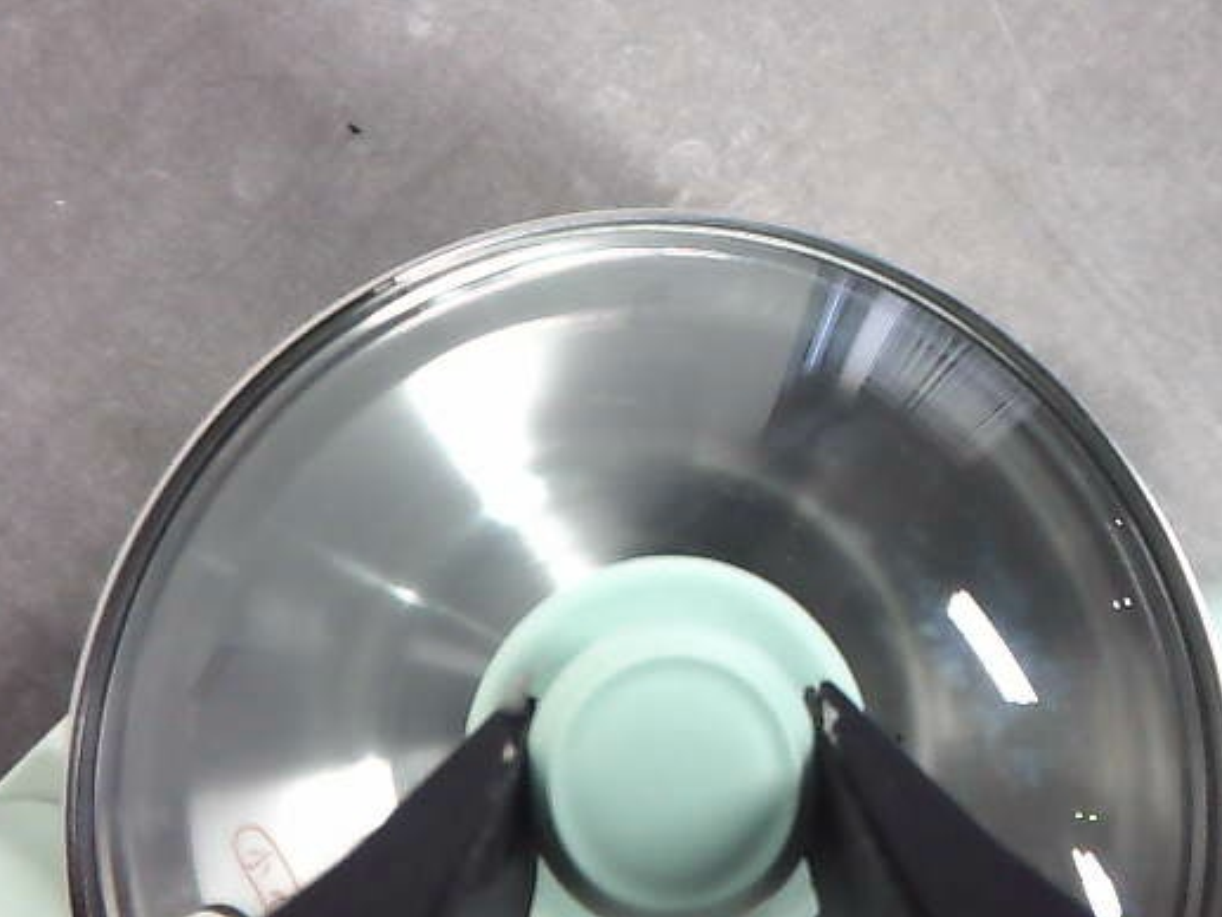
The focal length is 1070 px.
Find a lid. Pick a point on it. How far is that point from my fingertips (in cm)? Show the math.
Where the fingertips would meet: at (681, 724), depth ~ 12.3 cm
Lid: at (878, 502), depth ~ 16.5 cm
Forward = object depth - fingertip depth = 16.5 - 12.3 = 4.2 cm
Right of the fingertips ~ 3.1 cm
Down from the fingertips ~ -2.4 cm
Straight-line distance = sqrt(forward**2 + right**2 + down**2) = sqrt(4.2**2 + 3.1**2 + (-2.4)**2) = 5.7 cm
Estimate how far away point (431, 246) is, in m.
0.315
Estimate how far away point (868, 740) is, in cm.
10.5
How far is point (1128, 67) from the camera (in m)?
0.333
